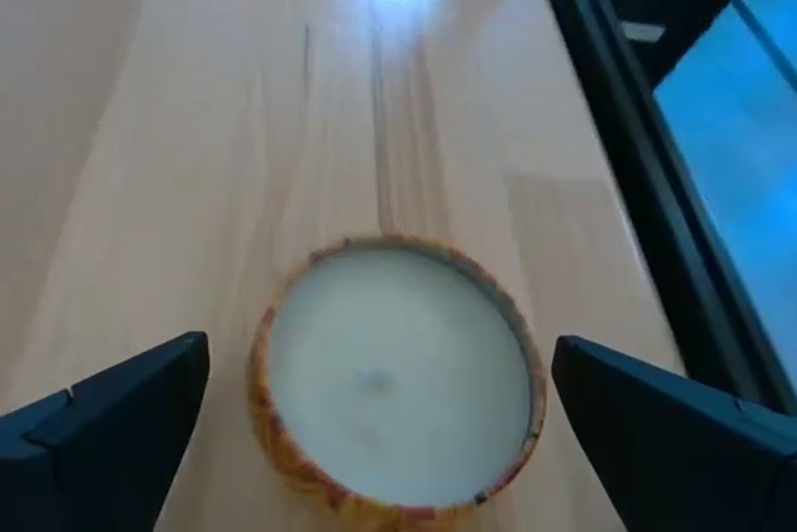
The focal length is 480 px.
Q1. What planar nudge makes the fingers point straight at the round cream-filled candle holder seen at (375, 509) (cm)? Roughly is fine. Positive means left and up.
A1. 0, -1

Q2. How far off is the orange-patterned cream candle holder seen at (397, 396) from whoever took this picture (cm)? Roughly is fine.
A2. 9

